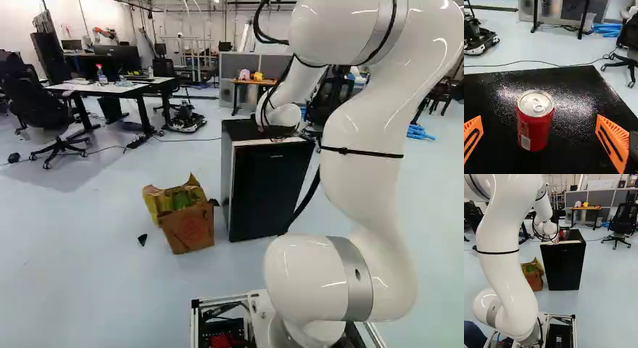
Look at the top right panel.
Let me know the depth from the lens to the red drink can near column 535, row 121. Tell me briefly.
8.2 inches, roughly.
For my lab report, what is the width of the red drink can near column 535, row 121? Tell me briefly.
The red drink can near column 535, row 121: about 2.1 inches.
